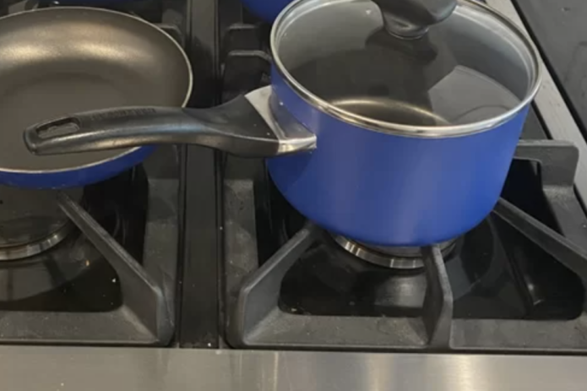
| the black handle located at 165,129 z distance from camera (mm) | 859 |
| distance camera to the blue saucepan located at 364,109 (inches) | 35.7 |
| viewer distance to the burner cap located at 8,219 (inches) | 38.0 |
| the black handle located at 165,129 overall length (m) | 0.184 |
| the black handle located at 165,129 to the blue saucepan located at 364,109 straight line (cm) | 14.4 |
